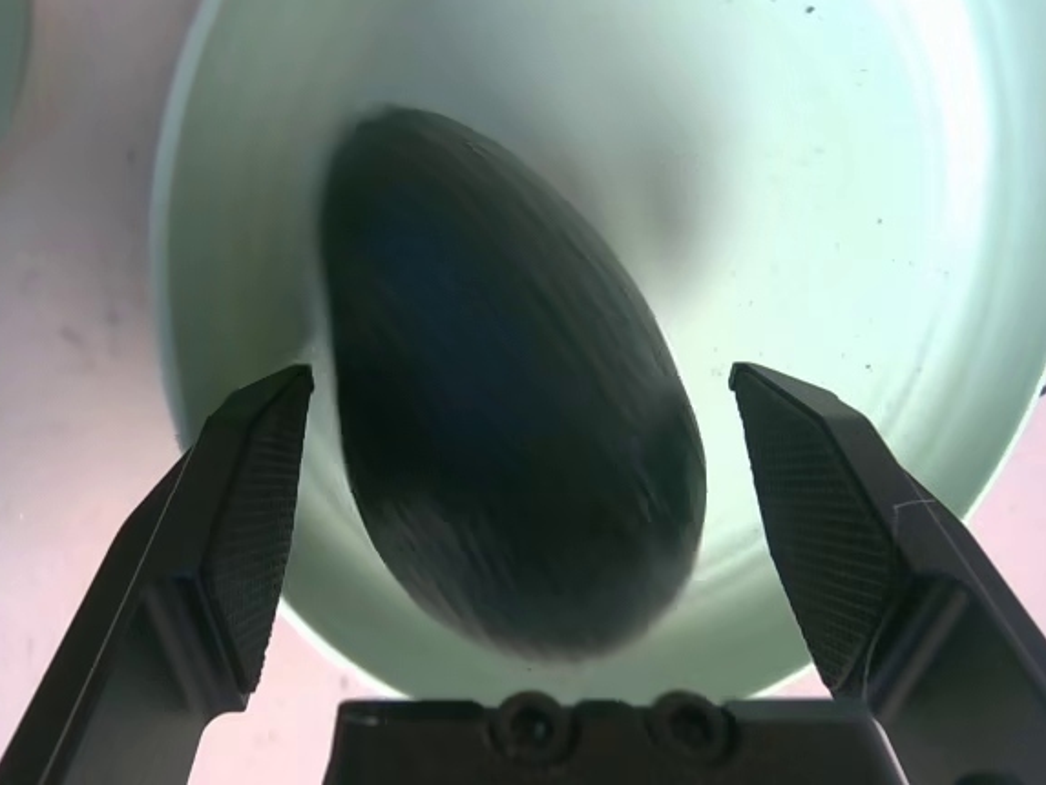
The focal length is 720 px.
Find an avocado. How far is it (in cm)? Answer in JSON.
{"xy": [512, 437], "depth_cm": 9.1}
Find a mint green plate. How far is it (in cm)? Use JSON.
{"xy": [911, 128], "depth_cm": 14.6}
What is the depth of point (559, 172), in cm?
13.1
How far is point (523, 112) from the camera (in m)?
0.126
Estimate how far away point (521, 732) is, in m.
0.062
